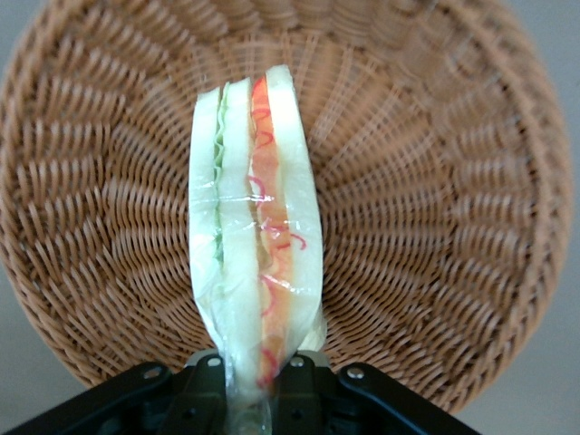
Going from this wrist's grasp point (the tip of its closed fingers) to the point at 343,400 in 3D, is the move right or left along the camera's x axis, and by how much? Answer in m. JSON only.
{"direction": "right", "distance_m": 0.027}

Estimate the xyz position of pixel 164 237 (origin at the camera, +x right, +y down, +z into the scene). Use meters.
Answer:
(-0.082, 0.010, 0.226)

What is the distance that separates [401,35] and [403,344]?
0.182 meters

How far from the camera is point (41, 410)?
0.292 meters

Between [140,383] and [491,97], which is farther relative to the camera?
[491,97]

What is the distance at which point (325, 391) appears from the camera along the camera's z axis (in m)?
0.109

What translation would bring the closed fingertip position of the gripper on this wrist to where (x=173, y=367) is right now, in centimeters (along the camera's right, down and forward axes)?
(-6.8, 4.6, 7.3)

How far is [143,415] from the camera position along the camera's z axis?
103mm

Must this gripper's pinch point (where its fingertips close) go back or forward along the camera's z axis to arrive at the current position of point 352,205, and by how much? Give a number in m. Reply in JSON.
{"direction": "forward", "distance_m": 0.048}

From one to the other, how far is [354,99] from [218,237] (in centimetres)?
11.4

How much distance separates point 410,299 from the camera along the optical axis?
227mm

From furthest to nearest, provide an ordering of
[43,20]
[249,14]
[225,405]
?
[249,14] > [43,20] > [225,405]

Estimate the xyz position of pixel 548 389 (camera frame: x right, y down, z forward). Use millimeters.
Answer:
(185, 121, 253)

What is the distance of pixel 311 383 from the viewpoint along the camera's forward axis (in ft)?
0.349

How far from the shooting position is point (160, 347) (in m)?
0.240

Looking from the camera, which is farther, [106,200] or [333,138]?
[106,200]

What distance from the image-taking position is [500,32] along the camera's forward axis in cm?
14.4

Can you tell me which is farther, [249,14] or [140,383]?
[249,14]

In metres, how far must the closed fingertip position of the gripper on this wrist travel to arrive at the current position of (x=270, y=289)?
0.041

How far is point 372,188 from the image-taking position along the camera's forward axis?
0.679ft

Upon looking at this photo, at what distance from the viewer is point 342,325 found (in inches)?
9.28

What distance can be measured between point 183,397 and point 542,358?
26.1cm

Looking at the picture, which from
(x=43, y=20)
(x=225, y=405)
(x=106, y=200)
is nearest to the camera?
(x=225, y=405)

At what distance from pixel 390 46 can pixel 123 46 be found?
13.5 centimetres

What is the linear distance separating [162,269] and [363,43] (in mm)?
182

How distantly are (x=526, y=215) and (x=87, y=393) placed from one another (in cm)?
19.3

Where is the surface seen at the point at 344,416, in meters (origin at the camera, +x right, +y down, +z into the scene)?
(0.016, 0.059, 0.106)
